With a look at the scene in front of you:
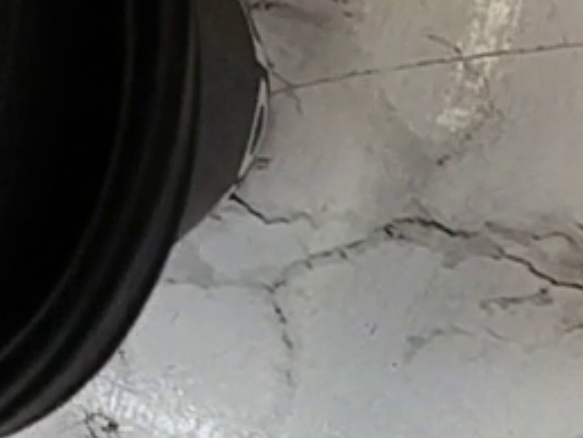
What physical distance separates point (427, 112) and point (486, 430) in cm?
7.3

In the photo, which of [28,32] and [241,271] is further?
[241,271]

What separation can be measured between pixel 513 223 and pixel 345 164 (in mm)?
39

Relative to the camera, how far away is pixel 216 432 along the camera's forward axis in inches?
7.18

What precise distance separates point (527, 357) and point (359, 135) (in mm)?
62

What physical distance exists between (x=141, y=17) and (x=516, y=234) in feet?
0.39

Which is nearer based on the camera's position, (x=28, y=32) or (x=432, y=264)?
(x=28, y=32)

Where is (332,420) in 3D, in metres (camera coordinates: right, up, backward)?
(0.009, -0.047, -0.177)

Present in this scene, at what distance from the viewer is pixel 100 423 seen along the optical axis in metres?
0.19

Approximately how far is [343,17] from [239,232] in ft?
0.18

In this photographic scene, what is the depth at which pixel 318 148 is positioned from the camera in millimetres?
173

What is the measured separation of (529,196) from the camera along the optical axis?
16.5 cm

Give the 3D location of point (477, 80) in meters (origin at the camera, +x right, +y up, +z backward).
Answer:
(0.040, 0.030, -0.165)

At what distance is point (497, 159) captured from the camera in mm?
166

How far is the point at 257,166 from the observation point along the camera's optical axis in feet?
0.58

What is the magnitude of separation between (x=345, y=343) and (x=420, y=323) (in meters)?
0.02

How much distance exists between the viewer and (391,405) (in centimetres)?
17.4

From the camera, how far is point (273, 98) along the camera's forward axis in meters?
0.17

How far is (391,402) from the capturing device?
0.17m

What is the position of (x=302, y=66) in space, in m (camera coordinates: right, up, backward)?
(0.002, 0.034, -0.173)
